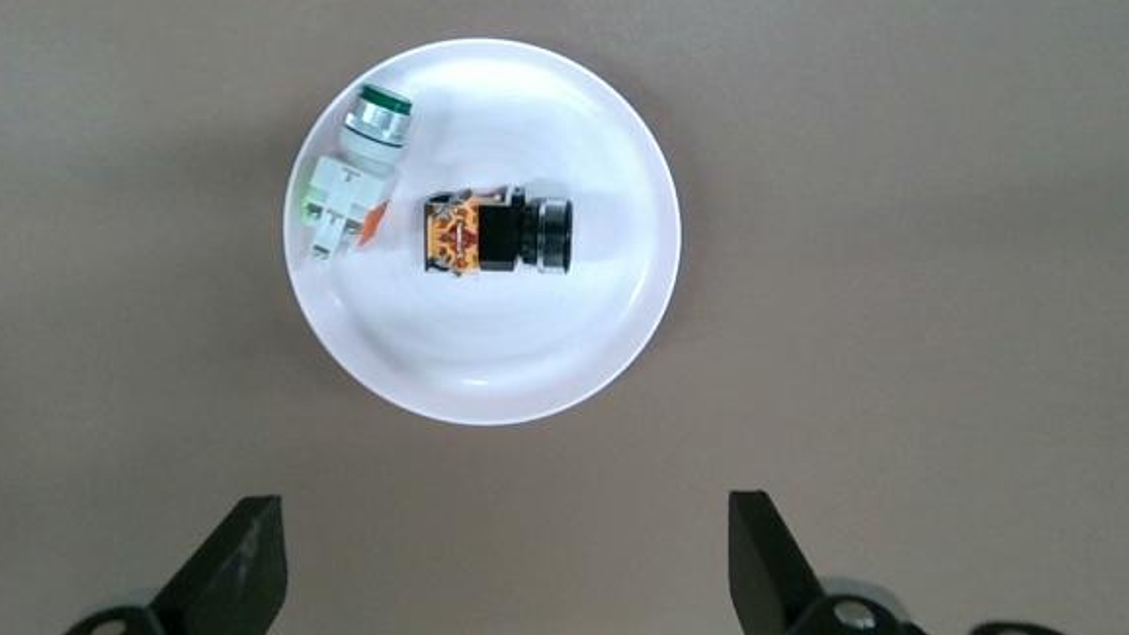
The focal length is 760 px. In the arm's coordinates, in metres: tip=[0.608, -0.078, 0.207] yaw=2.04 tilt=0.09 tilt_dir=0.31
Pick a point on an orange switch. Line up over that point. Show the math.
Orange switch: pixel (499, 235)
Spot straight below the gripper: (535, 264)
Error right in the image ≈ -0.014 m
Error up in the image ≈ 0.021 m
Image right, in the arm's axes = (cos(yaw), sin(yaw)) = (cos(2.04), sin(2.04)) = (-0.452, 0.892)
Image up, in the arm's axes = (-sin(yaw), cos(yaw)) = (-0.892, -0.452)
Move = error right × image right + error up × image up = -0.014 × (-0.452, 0.892) + 0.021 × (-0.892, -0.452) = (-0.012, -0.022) m
Goal = tip + move = (0.608, -0.078) + (-0.012, -0.022) = (0.596, -0.100) m
Length of the move = √((-0.012)² + (-0.022)²) = 0.025 m
Lined up already (within 0.02 m)? 0.025 ≥ 0.02, so no
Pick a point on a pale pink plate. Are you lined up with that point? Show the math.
Pale pink plate: pixel (571, 346)
Spot straight below the gripper: (535, 264)
Error right in the image ≈ 0.018 m
Error up in the image ≈ -0.043 m
Image right, in the arm's axes = (cos(yaw), sin(yaw)) = (cos(2.04), sin(2.04)) = (-0.452, 0.892)
Image up, in the arm's axes = (-sin(yaw), cos(yaw)) = (-0.892, -0.452)
Move = error right × image right + error up × image up = 0.018 × (-0.452, 0.892) + (-0.043) × (-0.892, -0.452) = (0.030, 0.035) m
Goal = tip + move = (0.608, -0.078) + (0.030, 0.035) = (0.638, -0.043) m
Length of the move = √(0.030² + 0.035²) = 0.046 m
Lined up (within 0.02 m)? 0.046 ≥ 0.02, so no
